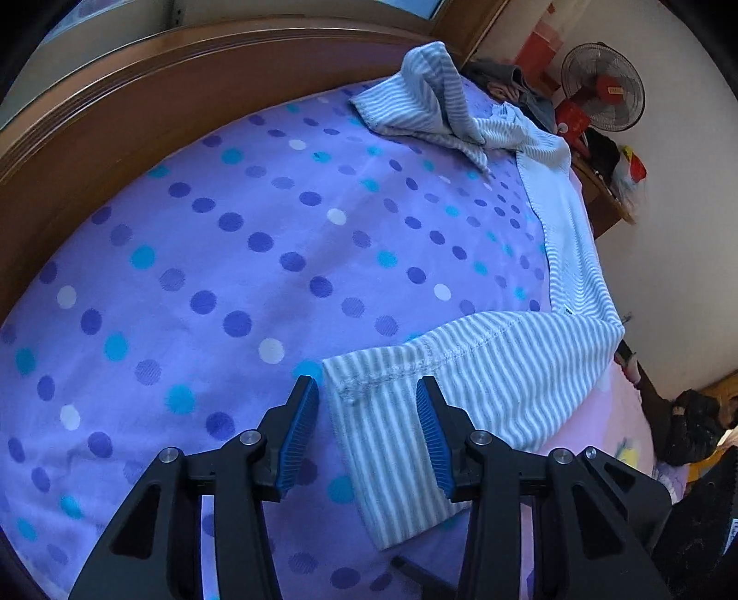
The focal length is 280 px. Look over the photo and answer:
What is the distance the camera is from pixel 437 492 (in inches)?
4.20

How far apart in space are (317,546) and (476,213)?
26.1 centimetres

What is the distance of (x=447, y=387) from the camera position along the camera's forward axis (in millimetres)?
131

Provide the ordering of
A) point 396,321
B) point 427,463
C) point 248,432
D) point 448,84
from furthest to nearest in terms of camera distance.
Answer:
point 448,84, point 396,321, point 427,463, point 248,432

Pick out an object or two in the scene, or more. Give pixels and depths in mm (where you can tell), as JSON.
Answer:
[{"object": "purple dotted bedsheet", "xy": [229, 259], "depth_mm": 130}, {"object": "standing fan", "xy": [602, 87]}, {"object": "cluttered side table", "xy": [599, 195], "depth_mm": 904}, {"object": "curved wooden headboard", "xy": [138, 115]}, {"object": "grey-and-white striped garment", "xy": [508, 359], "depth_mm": 142}]

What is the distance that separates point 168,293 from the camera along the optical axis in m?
0.111

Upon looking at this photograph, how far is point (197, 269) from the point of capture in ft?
0.398

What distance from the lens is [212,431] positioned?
9.8 cm

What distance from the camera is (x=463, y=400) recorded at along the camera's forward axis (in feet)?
0.421

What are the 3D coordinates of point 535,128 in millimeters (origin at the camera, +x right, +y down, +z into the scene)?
(361, -390, 440)

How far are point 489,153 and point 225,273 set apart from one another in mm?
351

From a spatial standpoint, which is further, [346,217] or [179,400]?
[346,217]

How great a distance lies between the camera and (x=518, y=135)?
1.107ft

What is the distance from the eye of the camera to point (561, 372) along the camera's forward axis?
139 millimetres

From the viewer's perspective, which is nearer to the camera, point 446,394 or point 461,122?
point 446,394

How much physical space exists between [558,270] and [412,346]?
0.635 ft

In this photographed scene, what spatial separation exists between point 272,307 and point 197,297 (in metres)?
0.038

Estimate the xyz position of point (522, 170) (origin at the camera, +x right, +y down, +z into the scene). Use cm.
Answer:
(22.4, -20.1, 32.9)
